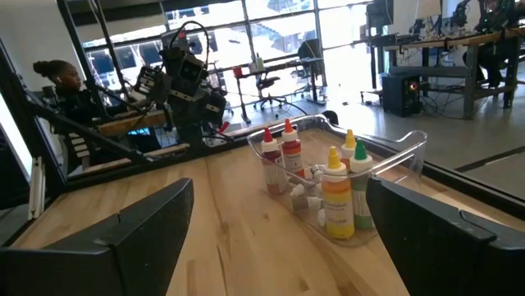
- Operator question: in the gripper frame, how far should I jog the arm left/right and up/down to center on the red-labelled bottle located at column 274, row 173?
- right: 12 millimetres, then down: 155 millimetres
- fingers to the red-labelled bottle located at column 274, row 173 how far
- around 370 millimetres
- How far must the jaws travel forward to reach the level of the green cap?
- around 213 millimetres
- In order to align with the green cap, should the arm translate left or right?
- right
